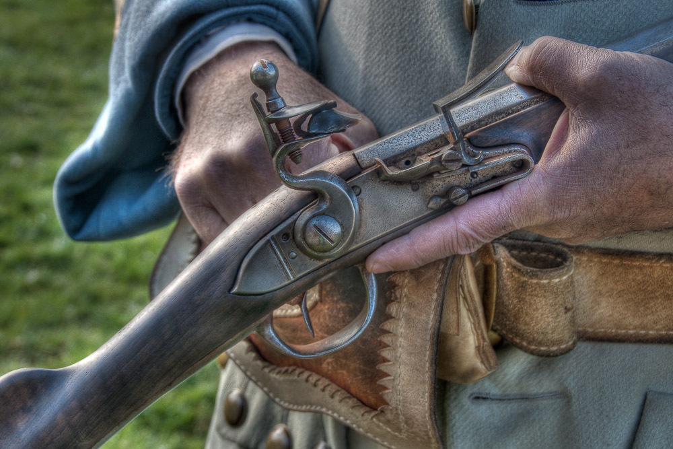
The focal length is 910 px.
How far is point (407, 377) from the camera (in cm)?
52.2
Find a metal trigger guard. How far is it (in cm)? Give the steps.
Location: (332, 339)
Edges: (275, 349), (375, 307)
Apparent size = sqrt((375 - 275)^2 + (349 - 307)^2) = 108 px
Physical size: about 6.1 cm
Distance from the camera = focal length * physical size / apparent size = 910 * 6.1 / 108 = 51.4 cm
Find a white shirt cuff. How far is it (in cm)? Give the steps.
Location: (221, 44)
Edges: (175, 85), (272, 28)
Apparent size = sqrt((272 - 175)^2 + (85 - 28)^2) = 113 px
Physical size: about 7.1 cm
Distance from the camera = focal length * physical size / apparent size = 910 * 7.1 / 113 = 57.2 cm
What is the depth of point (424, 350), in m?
0.516
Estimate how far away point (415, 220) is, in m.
0.487
